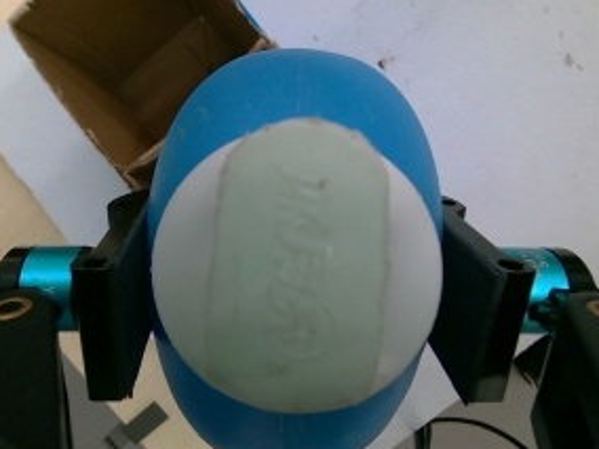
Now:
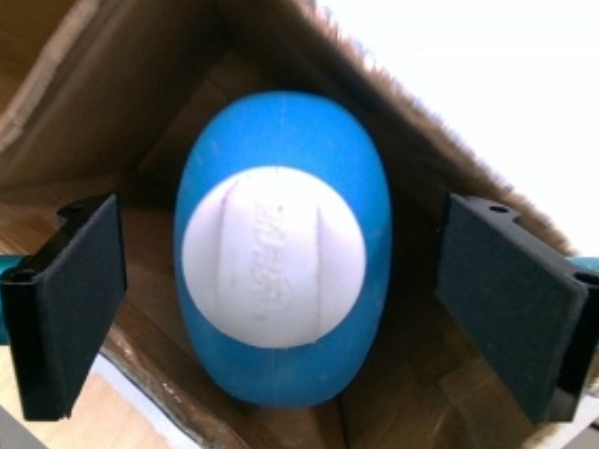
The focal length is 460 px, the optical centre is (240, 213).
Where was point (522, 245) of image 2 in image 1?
on the gripper
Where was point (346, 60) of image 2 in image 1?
moved
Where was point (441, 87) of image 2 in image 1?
hidden
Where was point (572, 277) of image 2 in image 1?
on the gripper
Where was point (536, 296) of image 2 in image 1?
on the gripper
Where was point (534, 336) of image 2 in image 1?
on the gripper
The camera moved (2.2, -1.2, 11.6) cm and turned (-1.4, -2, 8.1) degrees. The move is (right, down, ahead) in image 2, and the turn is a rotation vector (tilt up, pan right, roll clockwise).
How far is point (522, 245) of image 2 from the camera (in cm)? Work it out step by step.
Match in image 1: it moves with the camera, so can't triangulate
Estimated depth ≈ 7.4 cm
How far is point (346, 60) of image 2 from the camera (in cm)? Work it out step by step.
Match in image 1: it moved, so can't triangulate
Estimated depth ≈ 10.4 cm
